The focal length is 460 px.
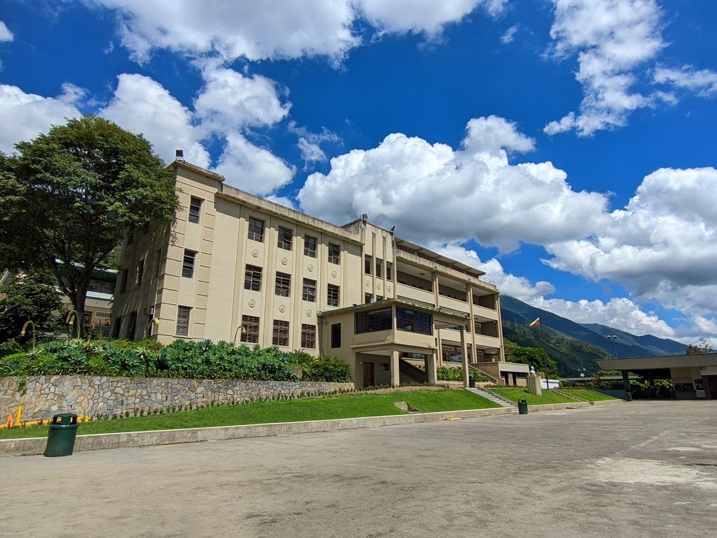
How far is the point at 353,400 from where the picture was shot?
23237mm

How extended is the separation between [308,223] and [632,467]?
2806 centimetres

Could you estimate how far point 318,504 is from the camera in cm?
668

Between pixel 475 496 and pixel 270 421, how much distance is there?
12.6m

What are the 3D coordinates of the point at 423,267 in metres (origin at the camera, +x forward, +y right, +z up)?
(45.19, 6.48, 0.13)

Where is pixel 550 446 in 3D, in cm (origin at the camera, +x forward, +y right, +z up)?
(1279, 540, -499)

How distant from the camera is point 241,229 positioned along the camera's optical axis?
101 feet

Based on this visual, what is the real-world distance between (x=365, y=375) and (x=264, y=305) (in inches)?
358

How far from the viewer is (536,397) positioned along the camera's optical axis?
116ft

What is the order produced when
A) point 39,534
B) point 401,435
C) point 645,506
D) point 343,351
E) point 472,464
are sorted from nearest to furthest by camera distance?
point 39,534, point 645,506, point 472,464, point 401,435, point 343,351

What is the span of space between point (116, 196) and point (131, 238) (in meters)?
8.89

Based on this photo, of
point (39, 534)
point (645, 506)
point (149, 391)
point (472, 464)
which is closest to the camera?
point (39, 534)

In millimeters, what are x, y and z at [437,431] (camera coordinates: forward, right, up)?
(17781, 3086, -6309)

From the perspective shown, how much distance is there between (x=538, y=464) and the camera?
983 centimetres

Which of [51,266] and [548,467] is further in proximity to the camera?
[51,266]

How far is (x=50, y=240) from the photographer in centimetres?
2735

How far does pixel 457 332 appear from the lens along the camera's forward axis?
3916cm

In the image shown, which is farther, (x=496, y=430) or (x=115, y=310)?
(x=115, y=310)

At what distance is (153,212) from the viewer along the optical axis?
2611 centimetres

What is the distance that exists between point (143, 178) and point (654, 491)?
1038 inches

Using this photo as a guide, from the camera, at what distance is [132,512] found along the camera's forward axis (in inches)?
248

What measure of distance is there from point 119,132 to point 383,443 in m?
23.6

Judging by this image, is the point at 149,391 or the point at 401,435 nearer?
the point at 401,435
